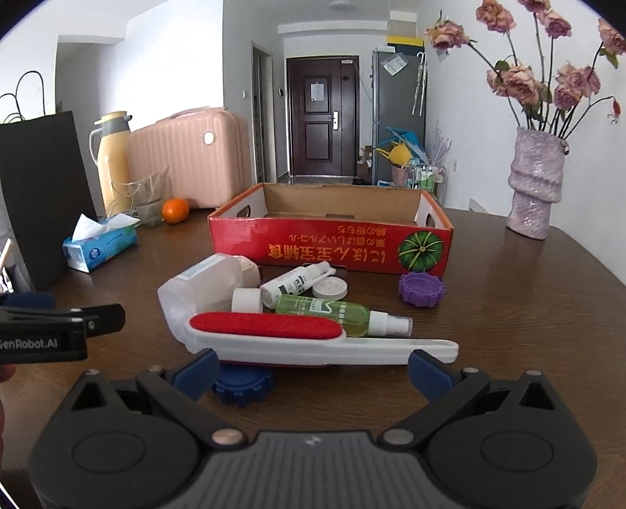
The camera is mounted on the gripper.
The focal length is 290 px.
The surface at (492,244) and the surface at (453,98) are 1.78 m apart.
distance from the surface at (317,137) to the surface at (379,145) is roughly 2.04 m
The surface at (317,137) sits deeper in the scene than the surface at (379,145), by 1.67 m.
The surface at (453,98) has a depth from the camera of 1.58 m.
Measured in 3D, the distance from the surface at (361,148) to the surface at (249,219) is 4.60 m.
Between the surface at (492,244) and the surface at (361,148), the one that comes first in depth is the surface at (492,244).
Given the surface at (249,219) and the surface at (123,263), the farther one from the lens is the surface at (123,263).
